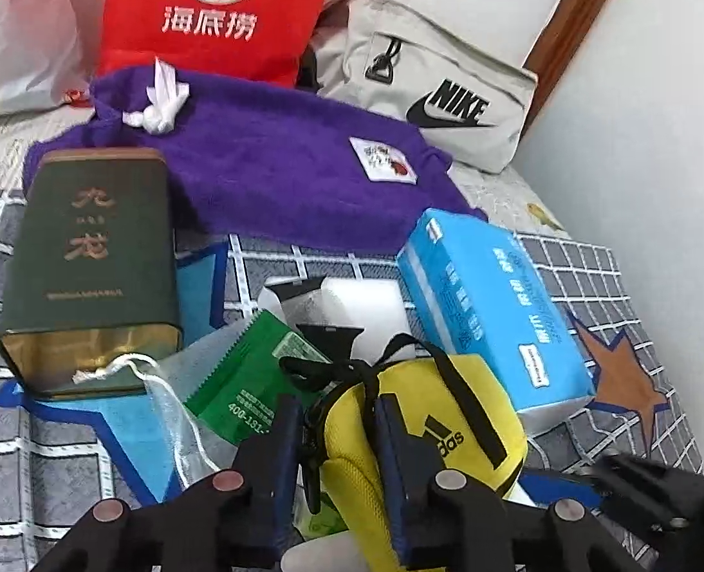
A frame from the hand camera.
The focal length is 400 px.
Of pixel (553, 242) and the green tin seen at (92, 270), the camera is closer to the green tin seen at (92, 270).
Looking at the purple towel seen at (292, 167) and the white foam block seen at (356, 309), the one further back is the purple towel.
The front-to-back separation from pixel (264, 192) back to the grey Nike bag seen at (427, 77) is 18.3 cm.
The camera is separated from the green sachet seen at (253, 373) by 15.4 cm.
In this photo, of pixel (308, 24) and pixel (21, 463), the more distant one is pixel (308, 24).
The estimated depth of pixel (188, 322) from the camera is 20.3 cm.
